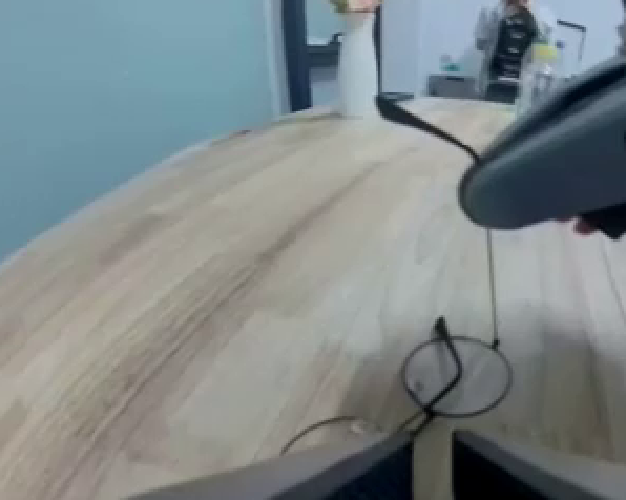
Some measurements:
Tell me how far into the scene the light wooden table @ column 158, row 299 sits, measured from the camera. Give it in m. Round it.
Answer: approx. 0.25 m
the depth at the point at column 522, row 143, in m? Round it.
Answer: approx. 0.09 m
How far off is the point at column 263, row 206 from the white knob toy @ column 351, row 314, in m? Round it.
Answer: no white knob toy in view
